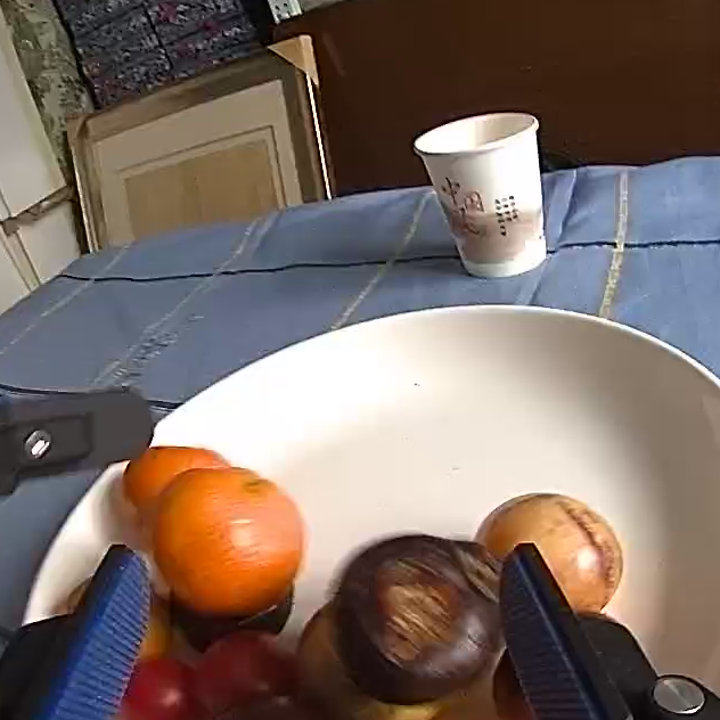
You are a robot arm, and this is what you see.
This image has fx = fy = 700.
Query: If you crop this photo a little at a time from the top edge, which of the dark brown fruit at <415, 618> or the paper cup gets cut off first? Return JSON.
Result: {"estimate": "the paper cup"}
Query: Suppose a calibration error shifted a marker from the paper cup to the orange at <227, 543>. In which direction is the shift, right or left? Return JSON.
Result: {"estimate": "left"}
Query: If the paper cup were slid straight toward the orange at <227, 543>, would it move left or right across the image? Return JSON.
Result: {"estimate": "left"}
Query: If the robot shifts sideways to the camera's left, does it go toward or away from the white bowl at <551, 401>? Return JSON.
Result: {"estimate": "away from"}
Query: If a depth map placed the paper cup at the distance where the dark brown fruit at <415, 618> really is, would the mapped distance for the paper cup be too high or too low? Return JSON.
Result: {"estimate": "too low"}
